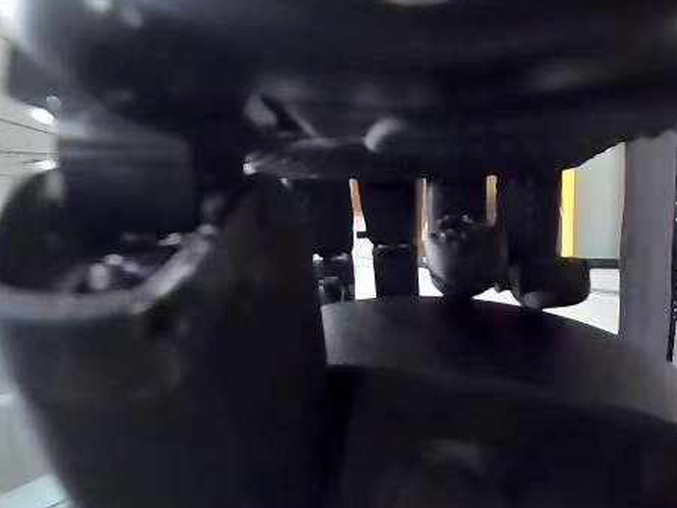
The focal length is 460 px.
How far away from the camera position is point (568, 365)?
7.6cm

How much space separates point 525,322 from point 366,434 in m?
0.042

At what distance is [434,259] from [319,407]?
1.90 inches

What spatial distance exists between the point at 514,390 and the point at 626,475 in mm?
22

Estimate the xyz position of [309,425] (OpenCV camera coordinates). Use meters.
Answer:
(-0.004, 0.025, 0.067)

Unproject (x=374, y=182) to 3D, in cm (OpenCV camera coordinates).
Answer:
(0.8, -1.5, 9.9)

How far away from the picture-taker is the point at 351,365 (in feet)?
0.235

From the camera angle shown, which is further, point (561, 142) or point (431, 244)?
point (431, 244)

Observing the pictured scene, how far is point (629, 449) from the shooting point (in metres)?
0.065

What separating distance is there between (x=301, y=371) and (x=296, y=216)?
0.022 m

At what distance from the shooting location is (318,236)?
10.7 centimetres

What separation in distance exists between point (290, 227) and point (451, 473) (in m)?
0.044

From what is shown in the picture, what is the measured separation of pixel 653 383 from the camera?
0.075m

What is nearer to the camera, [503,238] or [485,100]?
[485,100]

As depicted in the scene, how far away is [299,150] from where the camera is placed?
69 mm

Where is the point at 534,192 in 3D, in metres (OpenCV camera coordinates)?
(0.044, -0.014, 0.100)

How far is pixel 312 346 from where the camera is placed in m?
0.068

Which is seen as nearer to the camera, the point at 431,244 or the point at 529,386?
the point at 529,386

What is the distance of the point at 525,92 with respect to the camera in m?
0.057

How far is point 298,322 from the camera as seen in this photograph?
0.212 feet

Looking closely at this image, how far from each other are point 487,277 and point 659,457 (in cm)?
4.7
